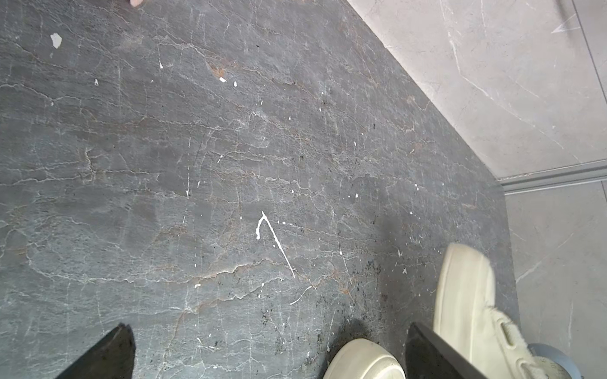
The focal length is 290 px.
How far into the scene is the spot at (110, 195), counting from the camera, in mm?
186
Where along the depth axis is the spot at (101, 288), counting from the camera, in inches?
6.8
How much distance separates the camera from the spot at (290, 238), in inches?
11.6
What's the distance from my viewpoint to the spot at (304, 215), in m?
0.314
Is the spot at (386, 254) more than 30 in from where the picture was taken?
No
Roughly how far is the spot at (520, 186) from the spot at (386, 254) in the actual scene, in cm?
68.9
